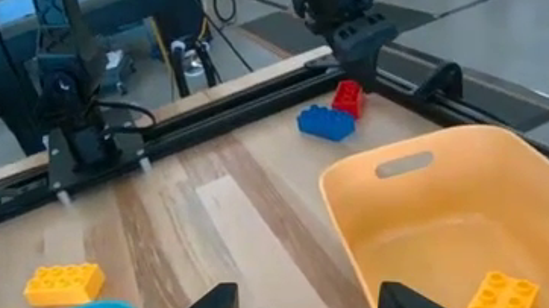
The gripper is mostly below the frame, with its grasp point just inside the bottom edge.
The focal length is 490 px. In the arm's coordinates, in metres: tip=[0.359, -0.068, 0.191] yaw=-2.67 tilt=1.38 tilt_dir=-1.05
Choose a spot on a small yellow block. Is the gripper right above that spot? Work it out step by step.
Small yellow block: pixel (62, 286)
Spot straight below the gripper: below the image
Offset right in the image ~ -0.234 m
Offset up in the image ~ 0.254 m
Image right, in the arm's axes = (cos(yaw), sin(yaw)) = (cos(-2.67), sin(-2.67)) = (-0.891, -0.454)
Image up, in the arm's axes = (-sin(yaw), cos(yaw)) = (0.454, -0.891)
Move = offset right * image right + offset up * image up = -0.234 * (-0.891, -0.454) + 0.254 * (0.454, -0.891) = (0.324, -0.120) m
New position = tip + move = (0.359, -0.068) + (0.324, -0.120) = (0.683, -0.188) m
Length of the move = sqrt(0.324**2 + (-0.120)**2) = 0.346 m
Lined up (within 0.02 m)? 0.346 >= 0.02, so no
